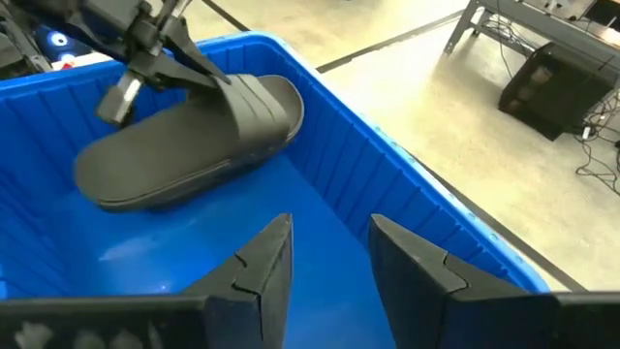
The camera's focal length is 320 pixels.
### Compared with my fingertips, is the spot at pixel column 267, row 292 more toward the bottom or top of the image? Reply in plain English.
The spot at pixel column 267, row 292 is closer to the bottom edge than the fingertips.

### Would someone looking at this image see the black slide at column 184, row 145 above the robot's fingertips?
Yes.

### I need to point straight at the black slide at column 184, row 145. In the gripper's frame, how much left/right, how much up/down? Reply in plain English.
It's 144 millimeters left and 37 millimeters down in the gripper's frame.

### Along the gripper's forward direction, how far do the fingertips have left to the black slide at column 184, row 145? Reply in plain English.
Close to 230 millimeters.

